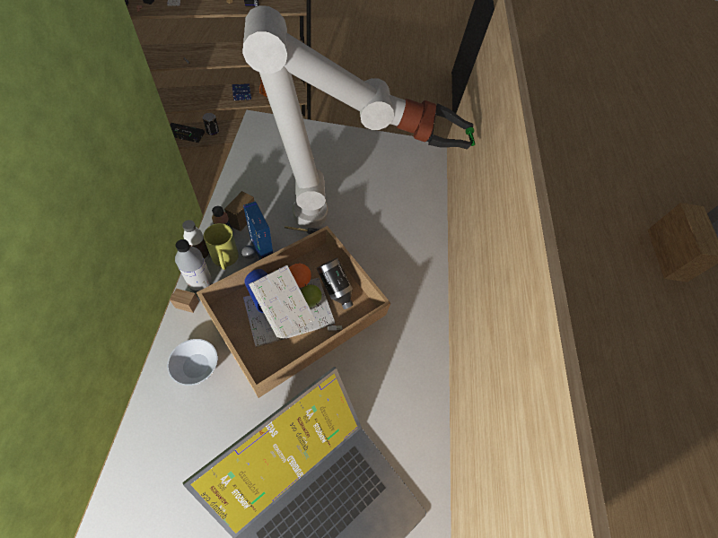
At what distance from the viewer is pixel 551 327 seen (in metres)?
0.584

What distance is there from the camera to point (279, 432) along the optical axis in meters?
0.800

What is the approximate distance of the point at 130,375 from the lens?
159.8 cm

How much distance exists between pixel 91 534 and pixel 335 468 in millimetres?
499

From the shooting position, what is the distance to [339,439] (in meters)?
0.916

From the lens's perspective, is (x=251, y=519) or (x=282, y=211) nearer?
(x=251, y=519)

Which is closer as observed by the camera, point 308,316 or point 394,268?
point 308,316

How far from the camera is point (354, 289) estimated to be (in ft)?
3.777

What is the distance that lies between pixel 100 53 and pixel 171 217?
2.388 ft

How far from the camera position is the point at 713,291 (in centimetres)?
221.0

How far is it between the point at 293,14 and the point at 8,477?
2.012 meters

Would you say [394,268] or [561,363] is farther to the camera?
[394,268]

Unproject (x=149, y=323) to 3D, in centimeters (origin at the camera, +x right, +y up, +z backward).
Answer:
(-88.6, -23.0, -169.3)

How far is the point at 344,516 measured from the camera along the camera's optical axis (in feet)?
2.805

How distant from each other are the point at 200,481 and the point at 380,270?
70.2 cm

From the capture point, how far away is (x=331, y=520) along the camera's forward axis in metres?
0.849

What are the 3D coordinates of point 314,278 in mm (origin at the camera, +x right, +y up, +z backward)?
(-128, -27, -1156)
